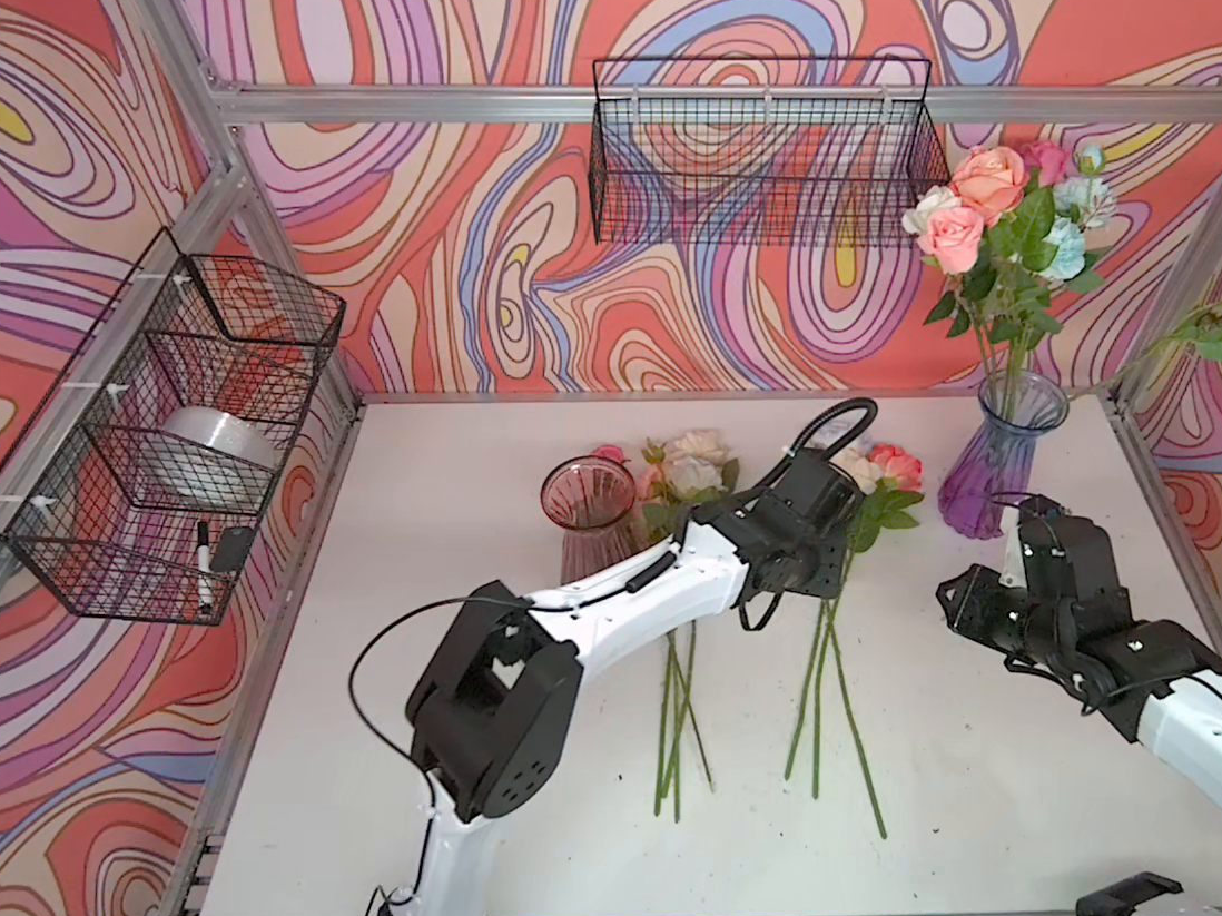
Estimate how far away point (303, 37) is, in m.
0.873
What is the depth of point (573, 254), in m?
1.103
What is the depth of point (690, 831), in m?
0.841
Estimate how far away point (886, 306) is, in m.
1.174
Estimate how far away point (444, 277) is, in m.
1.121
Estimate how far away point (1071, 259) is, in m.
0.848
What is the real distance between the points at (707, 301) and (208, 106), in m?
0.627
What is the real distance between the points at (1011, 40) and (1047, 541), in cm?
60.1
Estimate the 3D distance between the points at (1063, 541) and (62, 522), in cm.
80.3
